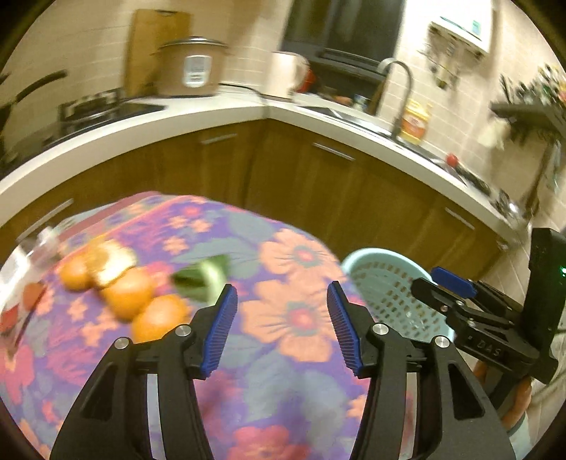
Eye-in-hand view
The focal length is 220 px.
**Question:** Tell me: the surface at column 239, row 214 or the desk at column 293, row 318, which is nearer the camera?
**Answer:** The desk at column 293, row 318, by the look of it.

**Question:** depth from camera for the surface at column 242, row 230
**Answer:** About 30.5 cm.

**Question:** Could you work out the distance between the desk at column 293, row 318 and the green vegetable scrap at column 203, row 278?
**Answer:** About 10.5 cm apart.

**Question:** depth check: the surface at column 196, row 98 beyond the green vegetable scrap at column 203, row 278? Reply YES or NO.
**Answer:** YES.

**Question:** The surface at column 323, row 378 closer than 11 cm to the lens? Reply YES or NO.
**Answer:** NO.

